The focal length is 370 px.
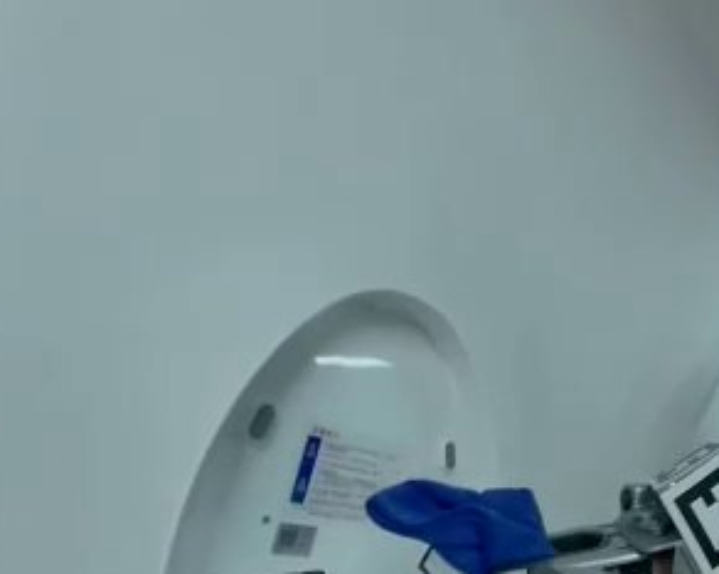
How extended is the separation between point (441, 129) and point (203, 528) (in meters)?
0.65

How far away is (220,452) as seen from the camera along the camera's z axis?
33.3 cm

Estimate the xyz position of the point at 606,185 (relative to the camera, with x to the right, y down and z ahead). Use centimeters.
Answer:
(57.3, -27.4, 78.8)

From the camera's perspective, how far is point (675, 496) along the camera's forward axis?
0.14 metres

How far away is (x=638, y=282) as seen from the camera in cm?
85.3

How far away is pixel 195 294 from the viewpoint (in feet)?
1.58

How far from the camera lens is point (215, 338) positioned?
1.601ft

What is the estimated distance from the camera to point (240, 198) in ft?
1.66

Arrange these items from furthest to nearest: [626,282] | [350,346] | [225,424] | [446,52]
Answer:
[626,282], [446,52], [350,346], [225,424]

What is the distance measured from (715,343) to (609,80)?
1176 millimetres

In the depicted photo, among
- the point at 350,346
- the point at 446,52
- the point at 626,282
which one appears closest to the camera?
the point at 350,346

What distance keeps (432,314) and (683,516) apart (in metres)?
0.35

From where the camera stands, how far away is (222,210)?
1.630 feet

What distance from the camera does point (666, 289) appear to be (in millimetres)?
918

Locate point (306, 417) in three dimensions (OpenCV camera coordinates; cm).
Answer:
(-6.2, 14.1, 39.7)

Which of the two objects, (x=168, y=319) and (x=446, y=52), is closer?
(x=168, y=319)

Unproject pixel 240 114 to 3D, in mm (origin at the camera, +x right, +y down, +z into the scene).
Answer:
(-163, -235, 510)

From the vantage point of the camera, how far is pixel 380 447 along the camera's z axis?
0.43 meters

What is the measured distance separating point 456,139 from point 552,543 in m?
0.61

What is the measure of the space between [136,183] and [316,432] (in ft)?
1.25

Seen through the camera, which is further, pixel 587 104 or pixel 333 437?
pixel 587 104

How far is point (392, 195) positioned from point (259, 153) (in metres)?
0.20

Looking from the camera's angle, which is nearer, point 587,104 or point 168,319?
point 168,319
